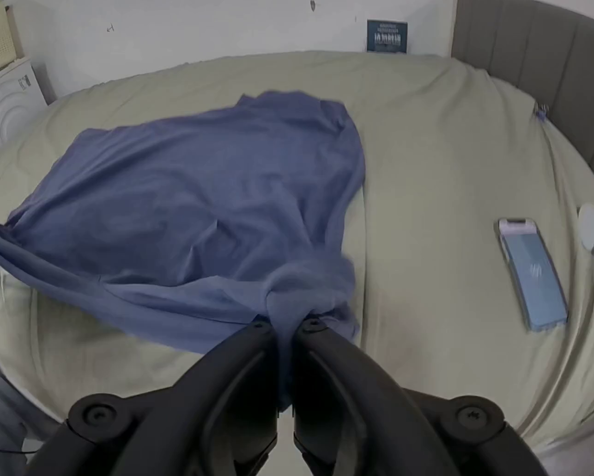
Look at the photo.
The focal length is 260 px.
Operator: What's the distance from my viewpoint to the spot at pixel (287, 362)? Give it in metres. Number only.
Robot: 0.095
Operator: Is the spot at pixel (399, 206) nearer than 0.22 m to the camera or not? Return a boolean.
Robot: false
